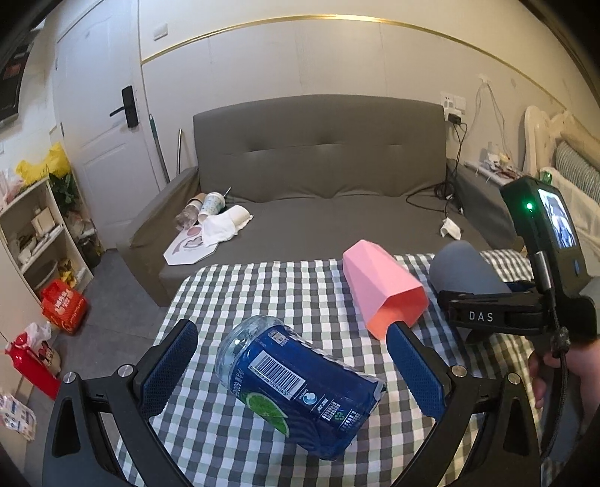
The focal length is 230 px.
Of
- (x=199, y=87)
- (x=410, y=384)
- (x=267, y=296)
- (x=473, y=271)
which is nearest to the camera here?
(x=410, y=384)

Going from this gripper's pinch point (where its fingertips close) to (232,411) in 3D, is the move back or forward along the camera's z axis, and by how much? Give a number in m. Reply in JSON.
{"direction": "forward", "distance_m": 0.030}

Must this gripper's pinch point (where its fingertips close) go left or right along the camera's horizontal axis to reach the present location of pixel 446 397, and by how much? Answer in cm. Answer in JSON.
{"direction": "right", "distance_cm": 5.3}

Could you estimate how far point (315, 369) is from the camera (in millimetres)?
127

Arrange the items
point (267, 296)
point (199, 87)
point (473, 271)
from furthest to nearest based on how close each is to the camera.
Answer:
point (199, 87)
point (267, 296)
point (473, 271)

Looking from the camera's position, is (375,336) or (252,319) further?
(375,336)

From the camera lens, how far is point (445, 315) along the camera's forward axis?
208 millimetres

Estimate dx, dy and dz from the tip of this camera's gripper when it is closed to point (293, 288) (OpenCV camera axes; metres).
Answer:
(0.002, 0.002, 0.141)

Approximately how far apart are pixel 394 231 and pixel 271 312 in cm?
61.3

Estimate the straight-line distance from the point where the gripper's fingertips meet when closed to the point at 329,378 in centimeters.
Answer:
4.4

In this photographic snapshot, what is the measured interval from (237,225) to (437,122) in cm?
98.4

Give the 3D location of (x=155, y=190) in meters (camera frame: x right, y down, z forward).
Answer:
(-0.806, -0.392, 1.156)

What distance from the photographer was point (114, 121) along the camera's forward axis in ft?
2.85

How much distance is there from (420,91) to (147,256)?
1.35 m

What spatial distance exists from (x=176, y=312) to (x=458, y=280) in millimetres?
318

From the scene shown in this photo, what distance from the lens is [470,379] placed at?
0.06m

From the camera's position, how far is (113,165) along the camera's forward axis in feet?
3.42

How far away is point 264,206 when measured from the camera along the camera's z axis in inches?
36.71

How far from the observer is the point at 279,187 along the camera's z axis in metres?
0.96

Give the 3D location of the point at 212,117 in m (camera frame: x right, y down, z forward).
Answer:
(-0.349, -0.614, 0.836)

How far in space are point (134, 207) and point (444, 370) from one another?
5.345 ft

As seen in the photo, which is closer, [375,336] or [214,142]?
[375,336]

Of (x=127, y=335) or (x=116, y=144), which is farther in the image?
(x=116, y=144)

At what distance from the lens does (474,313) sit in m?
0.12

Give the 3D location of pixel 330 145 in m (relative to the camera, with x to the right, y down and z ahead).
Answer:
(0.158, -0.463, 0.865)

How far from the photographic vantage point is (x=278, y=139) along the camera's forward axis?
0.87 m

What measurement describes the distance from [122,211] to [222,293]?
1490 mm
